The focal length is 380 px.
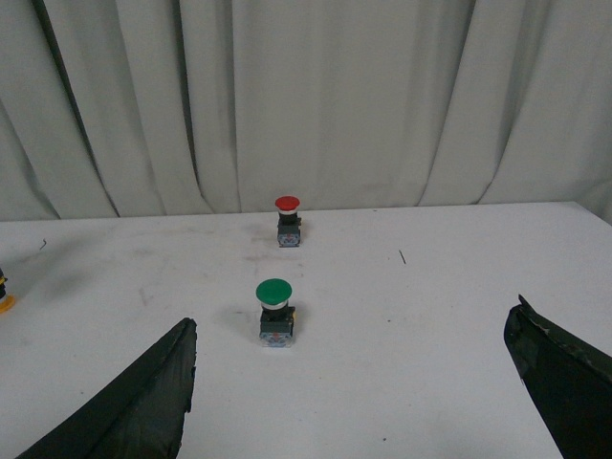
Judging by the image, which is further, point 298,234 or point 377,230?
point 377,230

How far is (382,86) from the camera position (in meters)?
0.57

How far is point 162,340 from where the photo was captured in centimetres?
8.7

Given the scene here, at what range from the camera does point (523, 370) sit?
0.10 m

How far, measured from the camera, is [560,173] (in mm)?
682

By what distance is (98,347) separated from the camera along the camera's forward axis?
1.425ft

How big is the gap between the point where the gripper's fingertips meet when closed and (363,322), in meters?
0.38

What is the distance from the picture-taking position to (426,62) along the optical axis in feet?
1.84

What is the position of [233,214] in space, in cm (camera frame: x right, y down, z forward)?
(-13.5, -3.6, 70.7)

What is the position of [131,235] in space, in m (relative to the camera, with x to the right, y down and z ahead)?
(-0.299, 0.003, 0.648)

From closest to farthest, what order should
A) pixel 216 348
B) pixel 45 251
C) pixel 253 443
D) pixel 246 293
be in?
pixel 253 443
pixel 216 348
pixel 246 293
pixel 45 251

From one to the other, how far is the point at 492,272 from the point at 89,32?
2.154 ft

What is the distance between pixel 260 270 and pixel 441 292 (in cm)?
25.4

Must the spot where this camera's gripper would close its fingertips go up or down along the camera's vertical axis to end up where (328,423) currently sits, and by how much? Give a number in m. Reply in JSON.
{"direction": "down", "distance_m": 0.152}

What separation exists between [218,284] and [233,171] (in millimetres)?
215

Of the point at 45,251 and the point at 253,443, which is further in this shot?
the point at 45,251

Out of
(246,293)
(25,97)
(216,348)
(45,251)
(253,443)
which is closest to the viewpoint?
(253,443)

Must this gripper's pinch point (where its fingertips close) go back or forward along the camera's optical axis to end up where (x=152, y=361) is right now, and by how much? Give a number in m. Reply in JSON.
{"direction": "back", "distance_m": 0.020}

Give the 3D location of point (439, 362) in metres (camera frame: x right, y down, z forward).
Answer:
(0.142, 0.138, 0.407)

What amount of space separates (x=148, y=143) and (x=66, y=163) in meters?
0.15

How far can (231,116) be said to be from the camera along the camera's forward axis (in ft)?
1.96

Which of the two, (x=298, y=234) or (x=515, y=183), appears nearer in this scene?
(x=298, y=234)

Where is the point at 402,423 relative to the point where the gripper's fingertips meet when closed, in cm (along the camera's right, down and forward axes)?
(8.0, 15.2, 24.8)

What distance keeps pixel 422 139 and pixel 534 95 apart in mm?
177

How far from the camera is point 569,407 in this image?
0.264ft

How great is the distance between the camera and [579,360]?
0.08m

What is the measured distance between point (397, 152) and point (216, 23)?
1.106 ft
